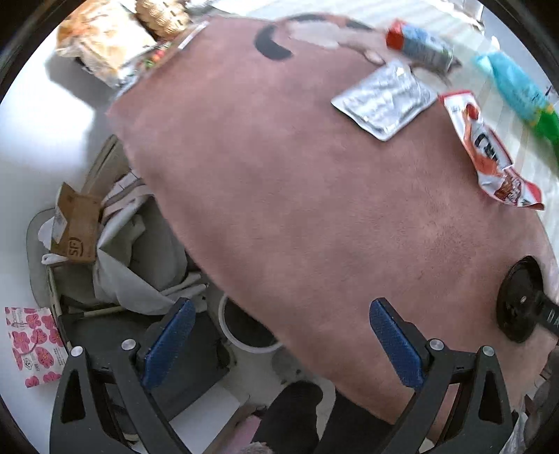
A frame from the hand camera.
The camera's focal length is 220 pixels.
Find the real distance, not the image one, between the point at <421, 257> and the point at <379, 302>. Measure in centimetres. Approximately 9 cm
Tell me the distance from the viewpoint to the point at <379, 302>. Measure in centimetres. Approximately 10 cm
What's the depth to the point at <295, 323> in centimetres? Approximately 17 cm
